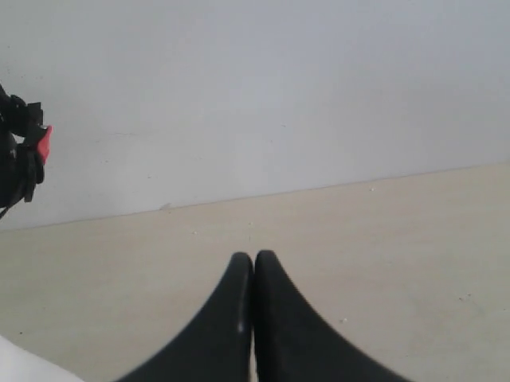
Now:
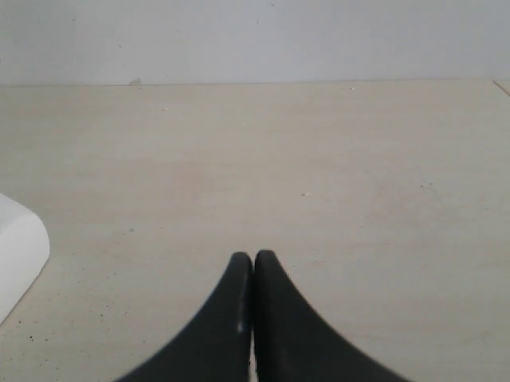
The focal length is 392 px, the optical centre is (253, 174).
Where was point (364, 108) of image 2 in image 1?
[387, 210]
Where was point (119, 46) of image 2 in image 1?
[149, 177]
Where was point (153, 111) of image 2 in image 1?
[183, 237]
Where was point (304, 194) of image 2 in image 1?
[340, 320]
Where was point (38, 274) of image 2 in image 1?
out of view
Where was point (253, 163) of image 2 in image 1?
hidden
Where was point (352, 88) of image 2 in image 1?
[371, 189]
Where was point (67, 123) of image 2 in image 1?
[104, 260]
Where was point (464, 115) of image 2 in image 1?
[489, 208]
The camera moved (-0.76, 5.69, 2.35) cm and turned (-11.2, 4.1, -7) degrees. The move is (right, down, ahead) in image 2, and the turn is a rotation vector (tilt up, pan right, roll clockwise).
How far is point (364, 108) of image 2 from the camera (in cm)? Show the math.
Same point in image 1: (387, 210)
Lens distortion: small
Without the rotation = (387, 210) rotated by (11.2, -4.1, 7) degrees = (355, 147)
Shift in y = 147 − 108 = 39 px
Pixels from centre = 147 − 174 = -27 px
Depth = (focal length × move down − pixels from centre × move ahead) / shift = (392 × 5.69 − (-27) × 2.35) / 39 = (2230.48 − (-63.45)) / 39 = 2293.93 / 39 = 58.8 cm
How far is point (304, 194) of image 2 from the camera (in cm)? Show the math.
Same point in image 1: (340, 320)
Lens distortion: small
Without the rotation = (340, 320) rotated by (11.2, -4.1, 7) degrees = (295, 244)
Shift in y = 244 − 194 = 50 px
Pixels from centre = 244 − 174 = 70 px
Depth = (focal length × move down − pixels from centre × move ahead) / shift = (392 × 5.69 − 70 × 2.35) / 50 = (2230.48 − 164.5) / 50 = 2065.98 / 50 = 41.3 cm
